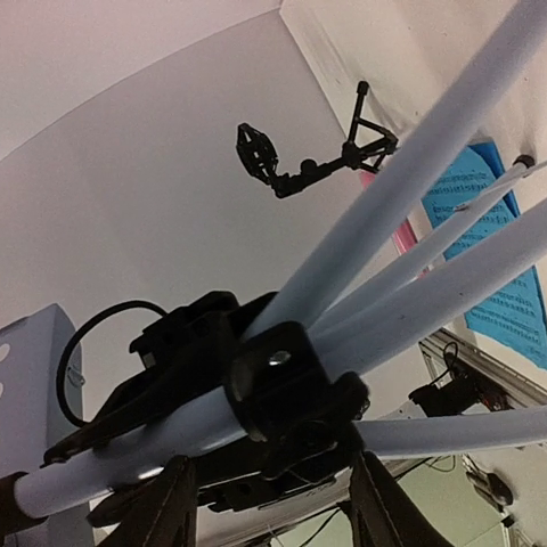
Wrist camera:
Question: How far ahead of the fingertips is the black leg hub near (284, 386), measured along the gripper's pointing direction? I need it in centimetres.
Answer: It's 1.9 cm.

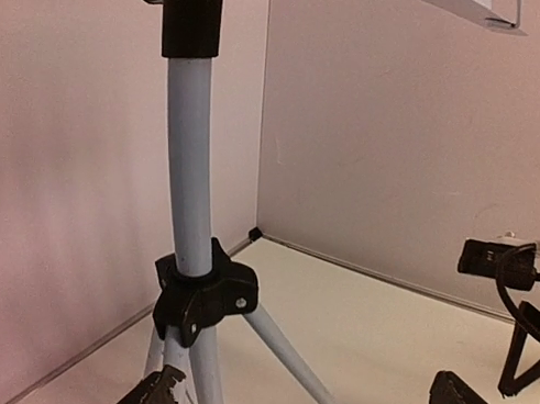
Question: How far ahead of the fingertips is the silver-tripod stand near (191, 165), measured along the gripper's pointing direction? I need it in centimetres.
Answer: It's 9.1 cm.

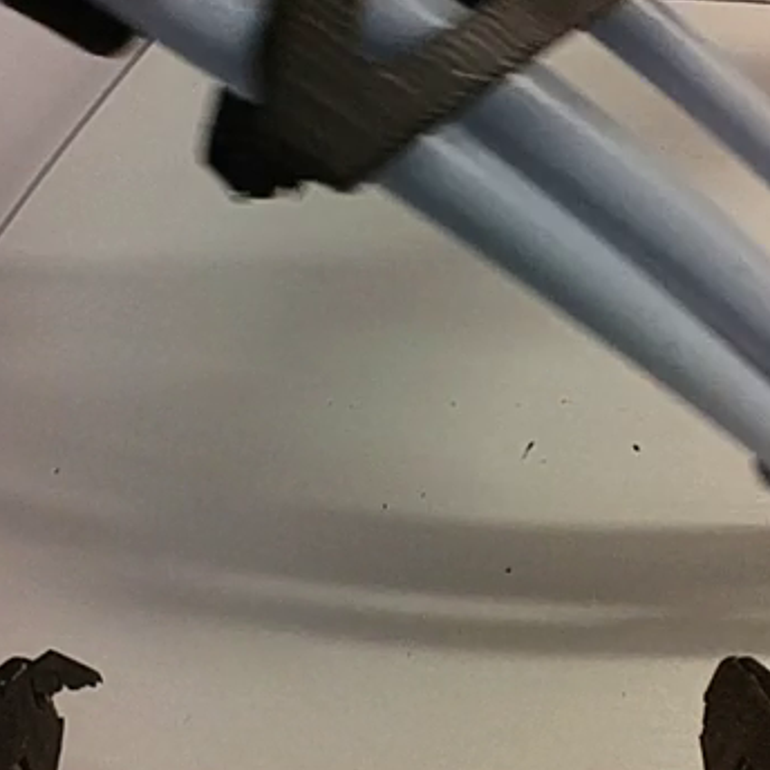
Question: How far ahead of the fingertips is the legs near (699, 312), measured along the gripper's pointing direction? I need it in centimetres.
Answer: It's 5.6 cm.

